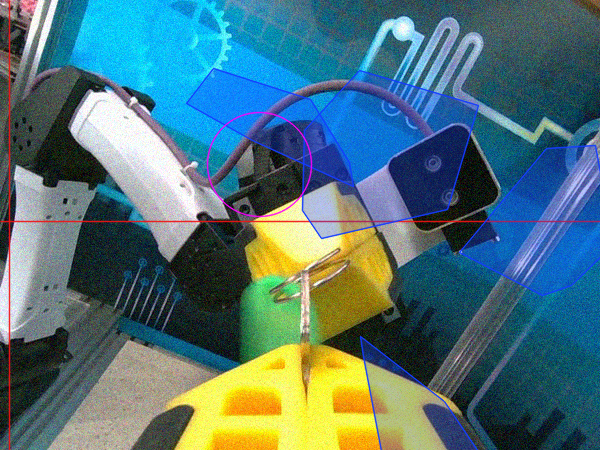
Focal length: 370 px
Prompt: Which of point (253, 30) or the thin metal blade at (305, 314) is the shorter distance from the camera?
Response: The thin metal blade at (305, 314)

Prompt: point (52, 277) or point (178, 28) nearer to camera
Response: Point (52, 277)

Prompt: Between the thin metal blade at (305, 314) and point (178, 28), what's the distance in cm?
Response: ~72.1 centimetres

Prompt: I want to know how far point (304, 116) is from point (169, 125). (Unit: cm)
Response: ~25.6 centimetres

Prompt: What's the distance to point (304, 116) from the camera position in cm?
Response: ~69.9 centimetres

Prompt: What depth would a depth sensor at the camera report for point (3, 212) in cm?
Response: ~67.6 centimetres

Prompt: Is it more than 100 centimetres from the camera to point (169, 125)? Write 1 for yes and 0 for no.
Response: 0

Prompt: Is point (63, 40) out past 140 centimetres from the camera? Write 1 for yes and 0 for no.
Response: 0

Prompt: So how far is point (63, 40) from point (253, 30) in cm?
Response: ~34.0 centimetres

